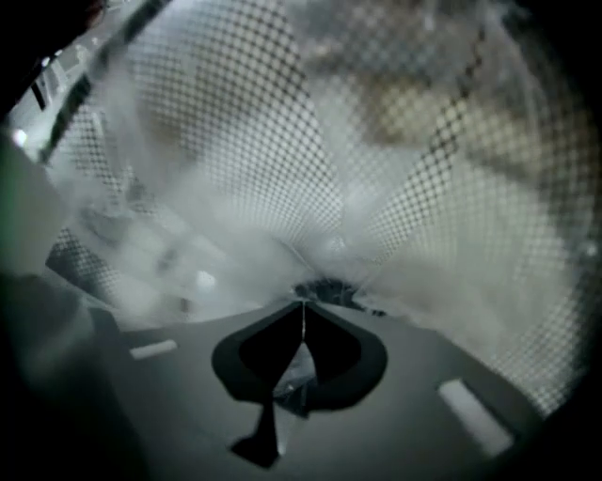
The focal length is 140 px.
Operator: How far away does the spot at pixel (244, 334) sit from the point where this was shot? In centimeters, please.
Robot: 6.1
